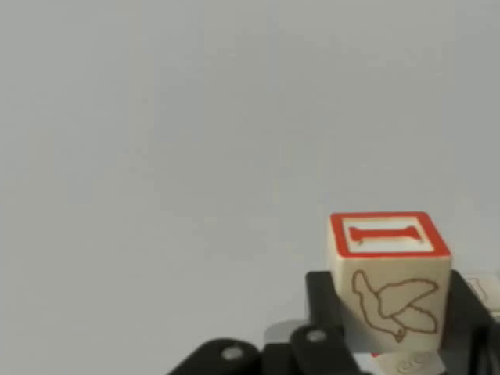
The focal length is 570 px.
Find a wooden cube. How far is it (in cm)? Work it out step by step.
Pixel: (397, 310)
Edges: (390, 212), (392, 354)
Size in the image = √((392 − 390)² + (354 − 212)²) = 142 px
True size ≈ 3.9 cm
Distance from the camera = focal length × true size ÷ size in the image = 570 × 3.9 ÷ 142 = 15.7 cm
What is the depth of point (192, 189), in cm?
25.3
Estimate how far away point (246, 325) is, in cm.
29.3
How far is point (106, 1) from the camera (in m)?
0.21
